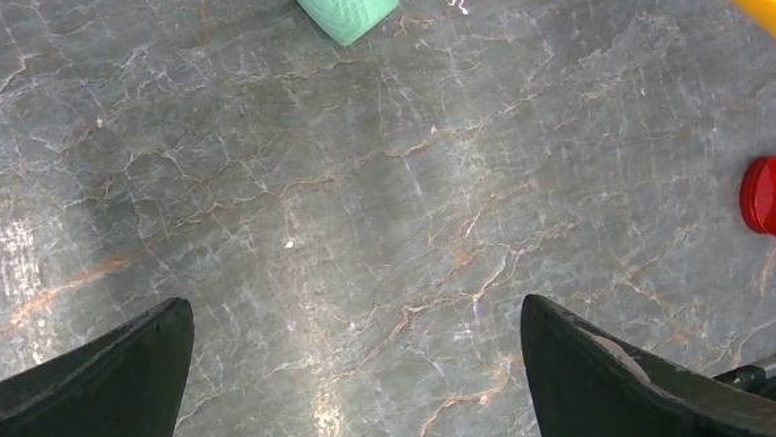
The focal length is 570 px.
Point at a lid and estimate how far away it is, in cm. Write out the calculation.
Location: (774, 192)
Endpoints: (773, 155), (773, 236)
Apparent size = 236 - 155 = 81 px
True size ≈ 6.3 cm
Distance from the camera = focal length × true size / apparent size = 570 × 6.3 / 81 = 44.3 cm
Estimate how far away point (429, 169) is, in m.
0.33
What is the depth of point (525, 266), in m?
0.36
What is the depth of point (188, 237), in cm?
27.7
